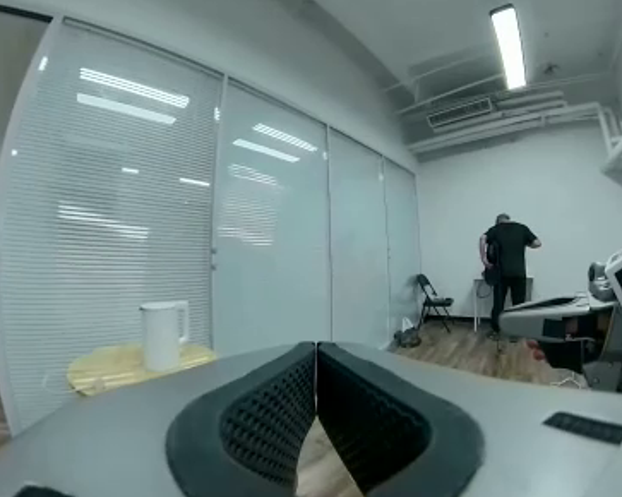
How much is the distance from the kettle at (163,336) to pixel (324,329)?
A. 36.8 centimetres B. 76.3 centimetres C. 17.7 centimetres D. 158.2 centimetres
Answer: D. 158.2 centimetres
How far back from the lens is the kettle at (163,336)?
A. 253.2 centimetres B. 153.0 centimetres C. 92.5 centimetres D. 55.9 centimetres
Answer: C. 92.5 centimetres
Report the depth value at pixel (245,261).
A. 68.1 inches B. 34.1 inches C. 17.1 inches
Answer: A. 68.1 inches
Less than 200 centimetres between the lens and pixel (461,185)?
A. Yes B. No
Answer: B. No
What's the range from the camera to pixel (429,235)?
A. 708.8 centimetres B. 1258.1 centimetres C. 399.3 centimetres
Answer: C. 399.3 centimetres
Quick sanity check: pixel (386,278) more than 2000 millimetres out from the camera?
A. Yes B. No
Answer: A. Yes
